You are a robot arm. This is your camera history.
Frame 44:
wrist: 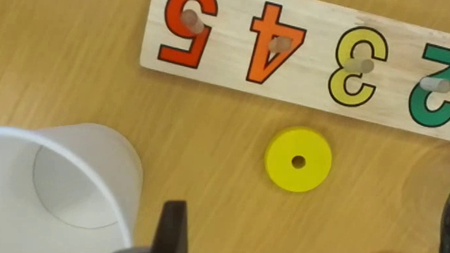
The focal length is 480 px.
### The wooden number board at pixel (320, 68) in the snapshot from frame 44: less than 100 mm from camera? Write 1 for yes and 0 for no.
0

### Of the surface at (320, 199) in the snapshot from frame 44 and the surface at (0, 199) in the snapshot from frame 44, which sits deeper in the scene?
surface at (320, 199) in the snapshot from frame 44

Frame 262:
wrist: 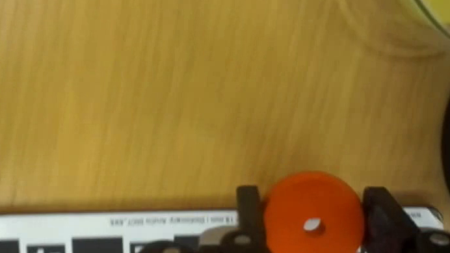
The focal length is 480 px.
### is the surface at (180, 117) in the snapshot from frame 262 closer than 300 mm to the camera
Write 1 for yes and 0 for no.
1

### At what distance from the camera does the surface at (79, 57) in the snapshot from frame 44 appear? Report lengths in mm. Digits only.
262

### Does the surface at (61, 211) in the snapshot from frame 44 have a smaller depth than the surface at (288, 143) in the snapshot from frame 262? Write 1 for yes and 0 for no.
0

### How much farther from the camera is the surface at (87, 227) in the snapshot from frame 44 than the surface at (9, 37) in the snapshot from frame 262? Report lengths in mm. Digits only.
91

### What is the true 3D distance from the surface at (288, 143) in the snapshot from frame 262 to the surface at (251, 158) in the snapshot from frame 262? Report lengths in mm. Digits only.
16

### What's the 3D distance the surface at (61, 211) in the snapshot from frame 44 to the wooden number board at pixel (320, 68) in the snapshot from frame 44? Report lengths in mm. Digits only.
163

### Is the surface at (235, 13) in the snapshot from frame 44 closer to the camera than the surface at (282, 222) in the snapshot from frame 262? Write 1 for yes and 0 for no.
0

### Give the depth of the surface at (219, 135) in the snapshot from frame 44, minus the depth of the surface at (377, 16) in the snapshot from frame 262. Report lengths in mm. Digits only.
83

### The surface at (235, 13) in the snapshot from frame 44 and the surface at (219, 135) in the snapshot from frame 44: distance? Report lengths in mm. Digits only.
67

